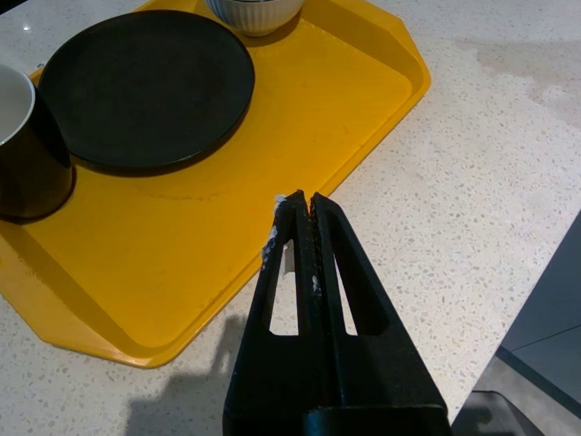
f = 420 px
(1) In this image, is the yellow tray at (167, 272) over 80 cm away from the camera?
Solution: No
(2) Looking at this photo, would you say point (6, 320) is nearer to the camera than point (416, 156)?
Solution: Yes
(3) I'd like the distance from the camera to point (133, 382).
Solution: About 27.4 cm from the camera.
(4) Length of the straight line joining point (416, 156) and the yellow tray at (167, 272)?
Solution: Close to 23.9 cm.
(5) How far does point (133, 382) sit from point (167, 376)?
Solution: Around 2.2 cm, point to point.
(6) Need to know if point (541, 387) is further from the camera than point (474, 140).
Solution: Yes
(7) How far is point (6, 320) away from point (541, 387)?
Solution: That's roughly 119.5 cm.
